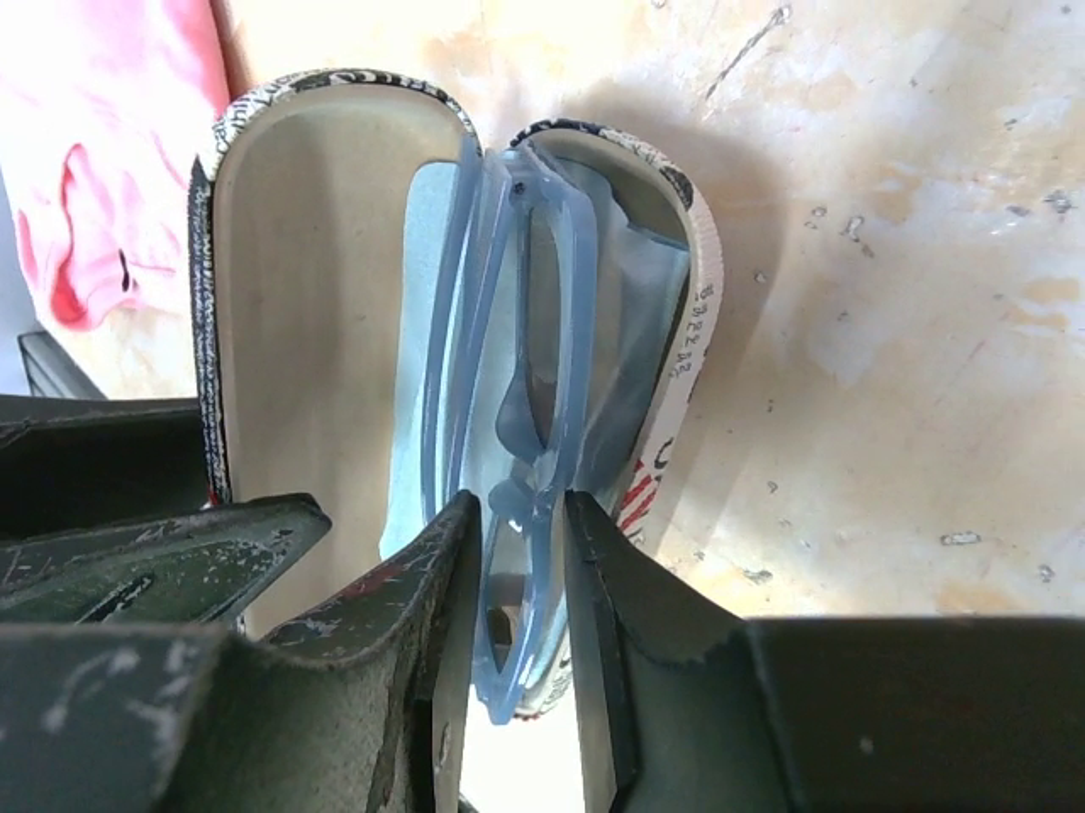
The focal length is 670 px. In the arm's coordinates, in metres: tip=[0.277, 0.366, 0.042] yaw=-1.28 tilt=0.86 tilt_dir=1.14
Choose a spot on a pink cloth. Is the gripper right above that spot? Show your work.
Pink cloth: at (114, 94)
Where the gripper would land: (525, 502)
Error right in the picture ≈ -0.208 m
Error up in the picture ≈ 0.097 m
Picture right, in the arm's axes = (cos(yaw), sin(yaw)) = (cos(-1.28), sin(-1.28)) = (0.287, -0.958)
Picture up, in the arm's axes = (-sin(yaw), cos(yaw)) = (0.958, 0.287)
Move = error right × picture right + error up × picture up = -0.208 × (0.287, -0.958) + 0.097 × (0.958, 0.287) = (0.033, 0.227) m
New position = tip + move = (0.277, 0.366) + (0.033, 0.227) = (0.310, 0.593) m
Distance to move = √(0.033² + 0.227²) = 0.229 m
Lined up (within 0.02 m)? 0.229 ≥ 0.02, so no
